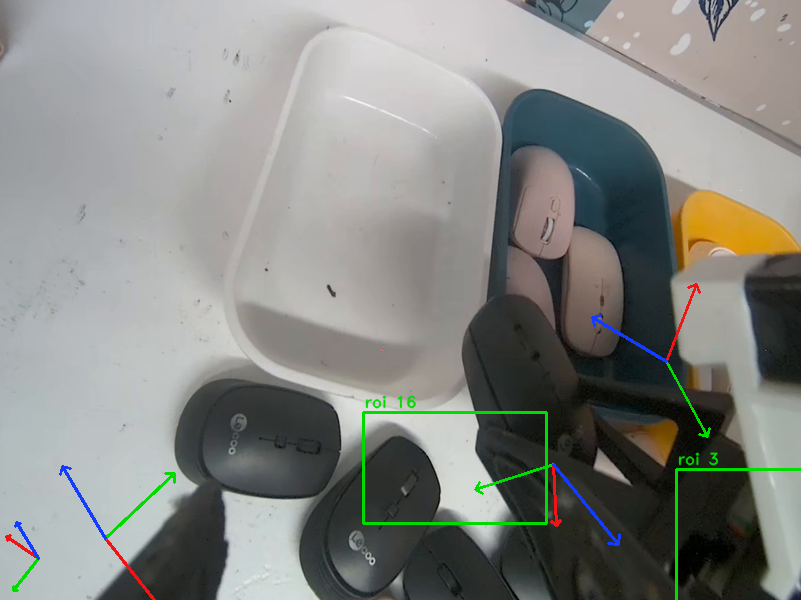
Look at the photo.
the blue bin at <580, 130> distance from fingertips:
40 cm
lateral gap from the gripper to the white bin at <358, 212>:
left: 2 cm
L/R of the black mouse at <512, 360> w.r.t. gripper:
right
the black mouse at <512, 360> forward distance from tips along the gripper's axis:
10 cm
